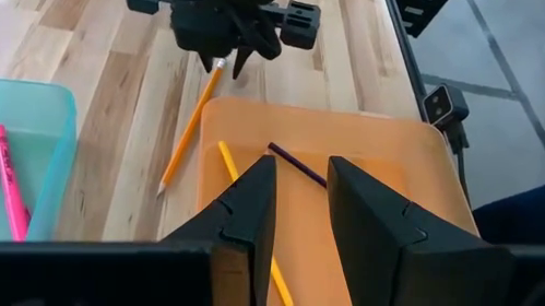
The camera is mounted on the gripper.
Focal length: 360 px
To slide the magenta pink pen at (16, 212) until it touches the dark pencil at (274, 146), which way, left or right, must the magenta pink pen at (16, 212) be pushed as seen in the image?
right
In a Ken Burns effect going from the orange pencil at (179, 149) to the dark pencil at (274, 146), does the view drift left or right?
right
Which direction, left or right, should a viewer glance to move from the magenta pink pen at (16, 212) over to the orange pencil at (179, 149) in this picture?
right
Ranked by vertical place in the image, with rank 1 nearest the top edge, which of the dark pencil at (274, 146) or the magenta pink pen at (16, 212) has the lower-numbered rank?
the dark pencil
